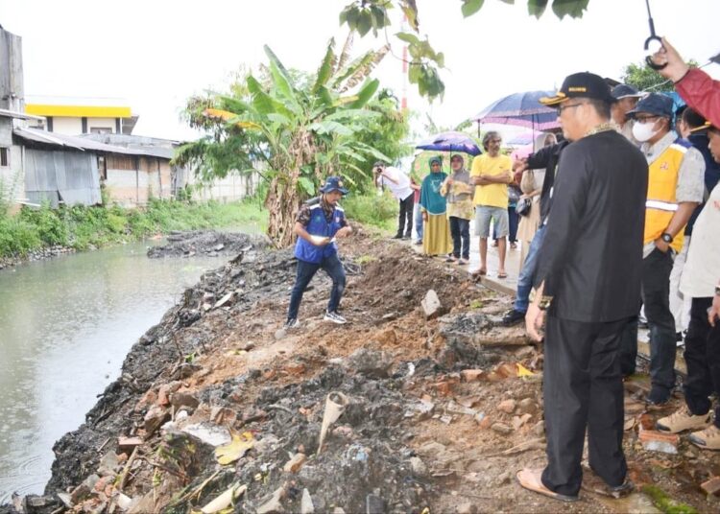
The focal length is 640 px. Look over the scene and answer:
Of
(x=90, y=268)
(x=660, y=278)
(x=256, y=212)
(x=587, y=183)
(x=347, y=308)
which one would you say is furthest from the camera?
(x=256, y=212)

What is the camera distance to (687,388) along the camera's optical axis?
3.74 meters

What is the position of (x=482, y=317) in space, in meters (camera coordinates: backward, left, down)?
(-5.74, -1.10, 0.55)

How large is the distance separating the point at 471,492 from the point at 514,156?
5444 mm

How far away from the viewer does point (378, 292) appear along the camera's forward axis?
901 cm

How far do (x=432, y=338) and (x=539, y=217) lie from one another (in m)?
1.44

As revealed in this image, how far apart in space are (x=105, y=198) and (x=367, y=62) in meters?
14.6

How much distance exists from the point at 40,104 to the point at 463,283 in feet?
117

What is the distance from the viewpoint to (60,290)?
14320mm

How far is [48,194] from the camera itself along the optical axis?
20.8 metres

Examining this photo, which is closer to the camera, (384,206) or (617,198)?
(617,198)

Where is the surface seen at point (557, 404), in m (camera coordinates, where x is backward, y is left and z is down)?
(-2.95, -0.92, 0.68)

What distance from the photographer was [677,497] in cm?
315

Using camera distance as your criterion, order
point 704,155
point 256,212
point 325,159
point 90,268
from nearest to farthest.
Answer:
point 704,155 → point 325,159 → point 90,268 → point 256,212

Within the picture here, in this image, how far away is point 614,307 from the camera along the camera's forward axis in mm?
2887

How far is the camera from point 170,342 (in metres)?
8.74

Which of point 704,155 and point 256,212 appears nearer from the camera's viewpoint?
point 704,155

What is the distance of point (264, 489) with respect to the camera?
3.38m

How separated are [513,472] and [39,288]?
13.7 metres

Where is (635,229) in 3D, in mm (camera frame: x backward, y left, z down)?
(-2934, -1268, -126)

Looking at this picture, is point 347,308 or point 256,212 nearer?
point 347,308

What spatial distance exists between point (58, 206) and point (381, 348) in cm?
1848

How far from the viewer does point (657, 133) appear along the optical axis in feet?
13.2
